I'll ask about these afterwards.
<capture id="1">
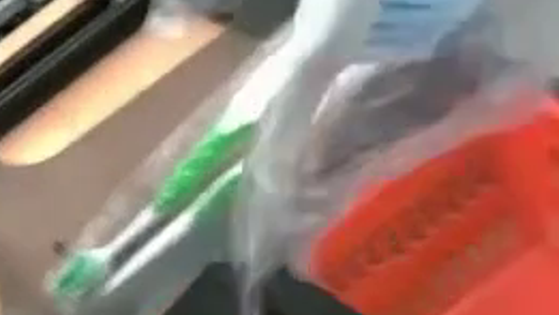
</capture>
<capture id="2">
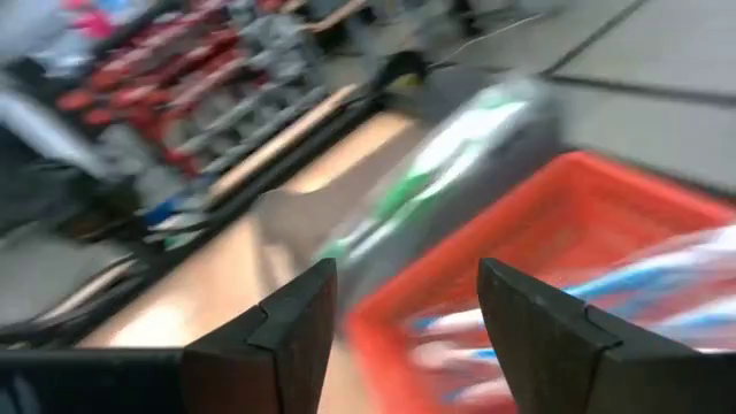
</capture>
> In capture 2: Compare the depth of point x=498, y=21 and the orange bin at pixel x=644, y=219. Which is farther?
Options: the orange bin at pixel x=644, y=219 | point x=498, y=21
point x=498, y=21
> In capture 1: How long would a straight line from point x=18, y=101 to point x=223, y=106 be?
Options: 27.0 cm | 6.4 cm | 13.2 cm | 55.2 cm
27.0 cm
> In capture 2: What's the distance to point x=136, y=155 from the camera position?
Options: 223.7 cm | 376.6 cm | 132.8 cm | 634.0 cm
223.7 cm
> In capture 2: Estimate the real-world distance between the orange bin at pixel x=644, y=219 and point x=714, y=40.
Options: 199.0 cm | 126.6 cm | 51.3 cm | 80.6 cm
199.0 cm
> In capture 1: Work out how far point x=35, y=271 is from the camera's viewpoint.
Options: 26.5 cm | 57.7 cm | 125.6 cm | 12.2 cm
26.5 cm
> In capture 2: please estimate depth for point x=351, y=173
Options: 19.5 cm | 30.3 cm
30.3 cm
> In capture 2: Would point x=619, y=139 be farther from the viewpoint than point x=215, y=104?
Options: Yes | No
No
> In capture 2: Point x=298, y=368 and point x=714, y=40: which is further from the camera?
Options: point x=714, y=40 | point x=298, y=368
point x=714, y=40
